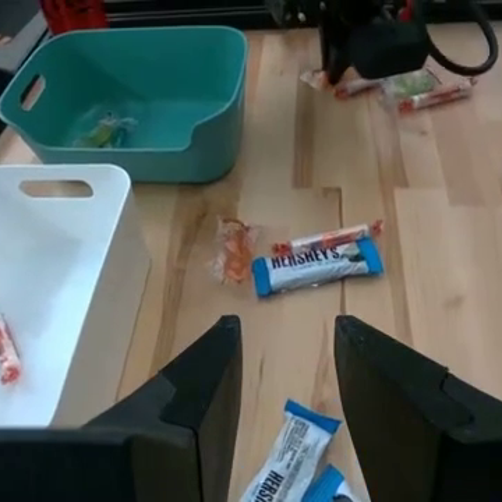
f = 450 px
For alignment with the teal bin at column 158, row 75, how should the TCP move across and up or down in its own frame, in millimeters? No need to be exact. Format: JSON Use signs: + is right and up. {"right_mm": -103, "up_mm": 70}
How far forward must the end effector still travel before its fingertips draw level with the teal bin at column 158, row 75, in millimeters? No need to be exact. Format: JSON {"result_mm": 398}
